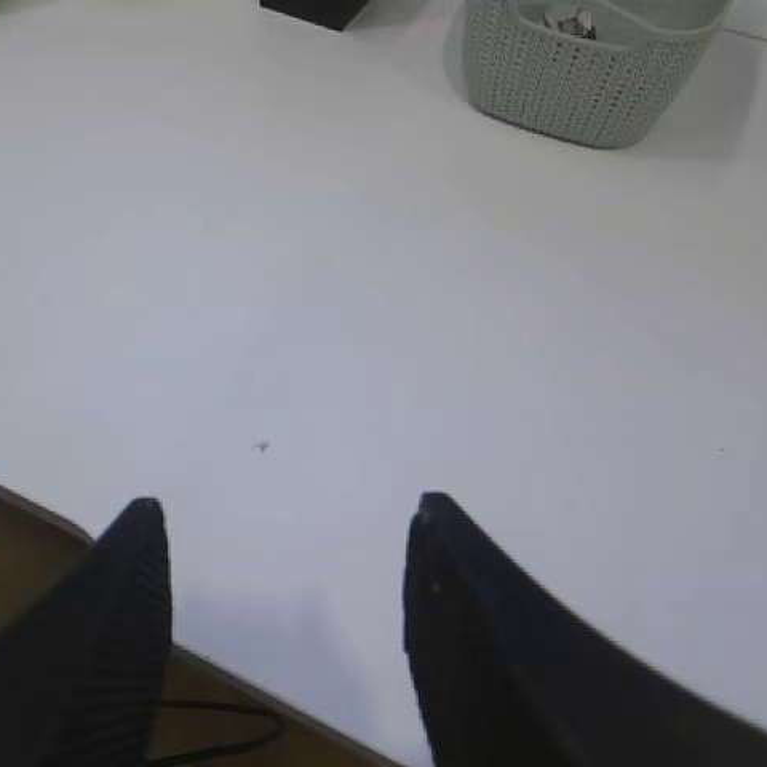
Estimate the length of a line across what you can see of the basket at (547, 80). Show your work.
Physical size ≈ 13.5 cm
Edge pixels: (464, 74), (689, 74)
Apparent size = 689 − 464 = 225 px
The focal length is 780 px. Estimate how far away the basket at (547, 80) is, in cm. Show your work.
Distance from the camera = focal length × physical size / apparent size = 780 × 13.5 / 225 = 46.8 cm
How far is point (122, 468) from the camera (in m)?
0.366
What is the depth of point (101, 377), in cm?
39.7
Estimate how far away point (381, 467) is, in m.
0.370
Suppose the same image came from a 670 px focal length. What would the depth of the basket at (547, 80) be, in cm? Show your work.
Distance from the camera = focal length × physical size / apparent size = 670 × 13.5 / 225 = 40.2 cm
